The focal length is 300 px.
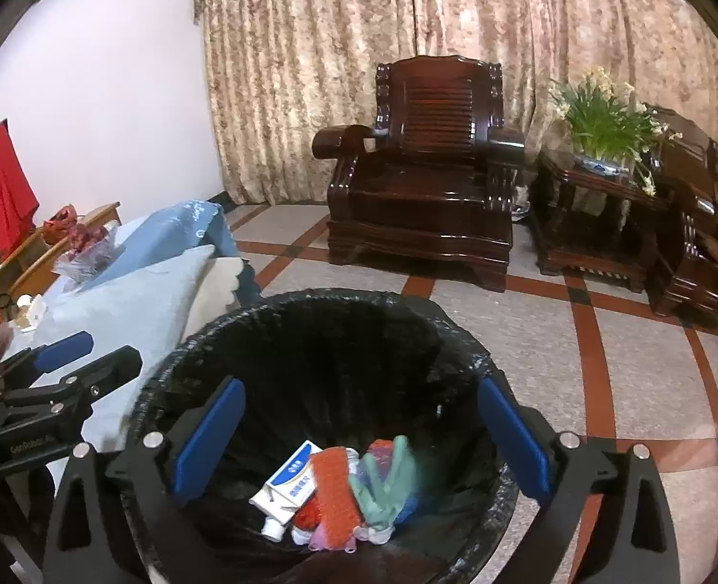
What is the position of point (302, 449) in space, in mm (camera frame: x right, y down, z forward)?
(-80, 220, 367)

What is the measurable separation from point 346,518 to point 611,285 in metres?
1.45

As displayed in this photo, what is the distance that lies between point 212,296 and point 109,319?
213 mm

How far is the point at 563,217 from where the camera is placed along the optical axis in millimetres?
987

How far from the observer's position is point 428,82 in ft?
4.18

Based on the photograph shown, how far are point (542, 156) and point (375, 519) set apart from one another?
60.63 inches

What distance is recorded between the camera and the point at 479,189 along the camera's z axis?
1.09 metres

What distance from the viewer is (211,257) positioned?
47.9cm

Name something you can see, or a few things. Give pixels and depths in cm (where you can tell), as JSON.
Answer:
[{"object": "trash bin", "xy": [312, 321], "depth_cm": 32.6}, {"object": "orange-red strip", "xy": [332, 494], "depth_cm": 29.6}, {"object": "crumpled green glove", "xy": [385, 484], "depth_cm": 28.7}, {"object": "potted plant", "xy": [602, 123]}, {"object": "dark side table", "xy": [597, 200], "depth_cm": 129.5}, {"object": "tiled floor", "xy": [602, 369], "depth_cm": 69.3}]

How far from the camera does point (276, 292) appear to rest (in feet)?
4.11

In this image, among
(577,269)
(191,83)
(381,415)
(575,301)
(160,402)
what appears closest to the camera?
(160,402)

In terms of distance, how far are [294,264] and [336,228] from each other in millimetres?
302

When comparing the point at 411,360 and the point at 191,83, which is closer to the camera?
the point at 411,360

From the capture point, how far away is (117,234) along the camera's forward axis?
0.79 meters

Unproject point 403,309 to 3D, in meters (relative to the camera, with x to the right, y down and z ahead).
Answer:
(0.043, 0.016, 0.283)

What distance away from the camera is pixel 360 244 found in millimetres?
1263

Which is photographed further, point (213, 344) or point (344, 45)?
point (344, 45)

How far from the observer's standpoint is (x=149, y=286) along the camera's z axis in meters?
0.43
